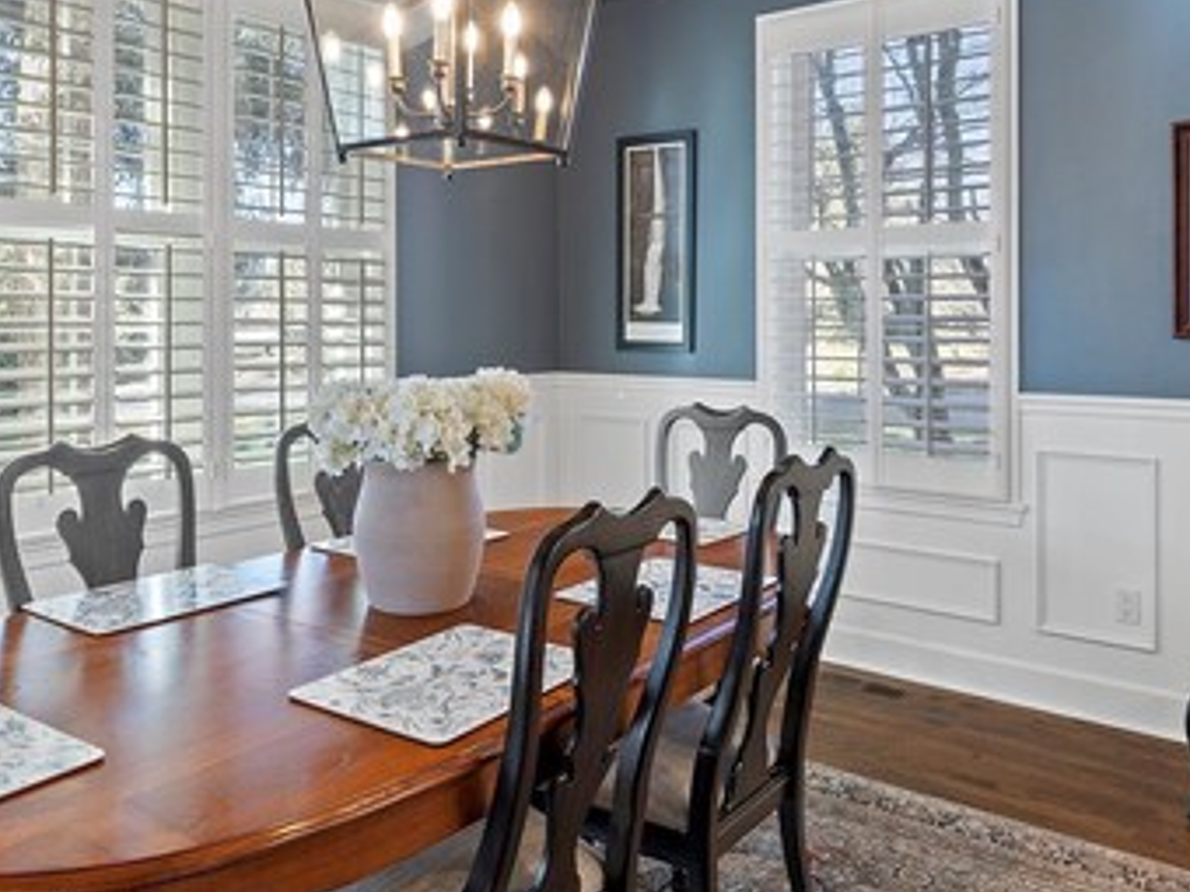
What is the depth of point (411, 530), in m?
2.09
